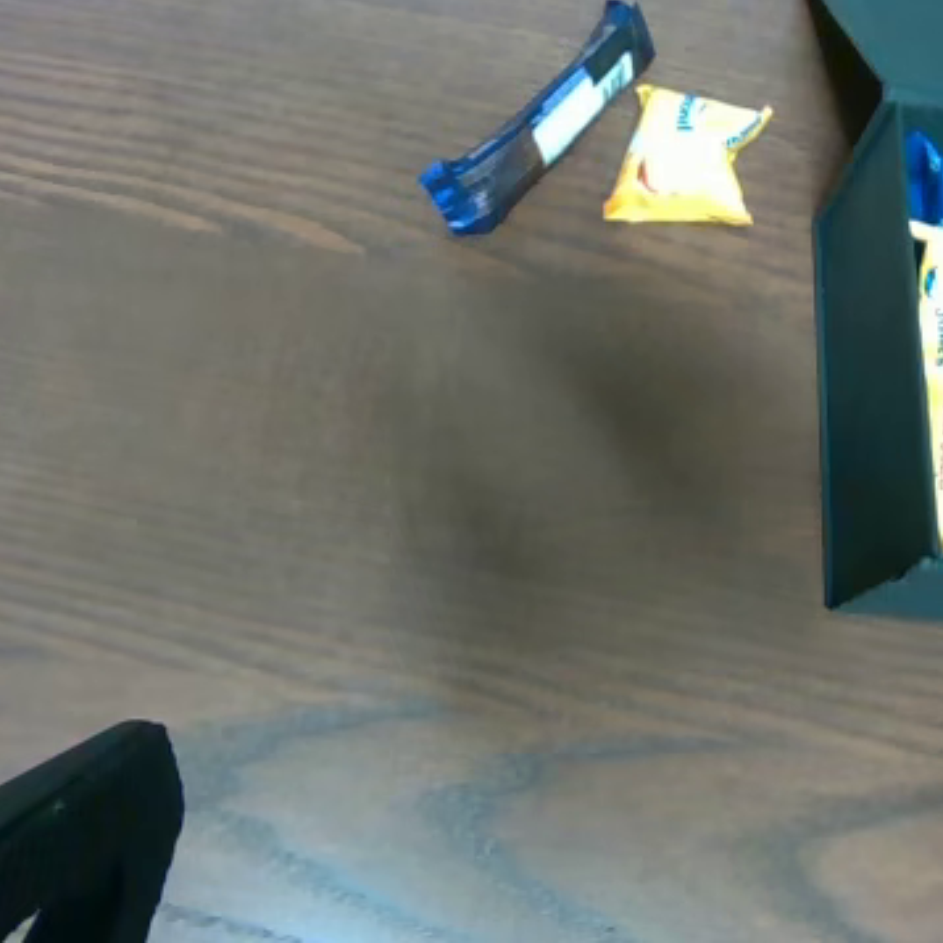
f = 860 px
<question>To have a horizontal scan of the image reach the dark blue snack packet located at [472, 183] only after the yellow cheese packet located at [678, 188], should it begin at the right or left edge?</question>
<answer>Right</answer>
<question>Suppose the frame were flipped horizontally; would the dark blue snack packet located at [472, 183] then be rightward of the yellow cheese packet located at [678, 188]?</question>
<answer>Yes</answer>
